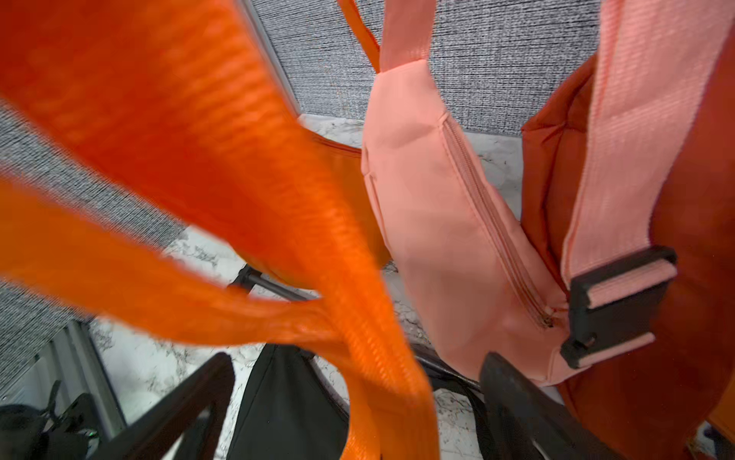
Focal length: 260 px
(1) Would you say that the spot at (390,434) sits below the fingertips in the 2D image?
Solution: Yes
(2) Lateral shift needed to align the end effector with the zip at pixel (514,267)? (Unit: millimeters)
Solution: Right: 126mm
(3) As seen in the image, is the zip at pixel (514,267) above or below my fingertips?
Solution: Above
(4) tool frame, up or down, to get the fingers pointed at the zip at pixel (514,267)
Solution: Down
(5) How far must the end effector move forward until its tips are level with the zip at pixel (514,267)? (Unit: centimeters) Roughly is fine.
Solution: 11cm
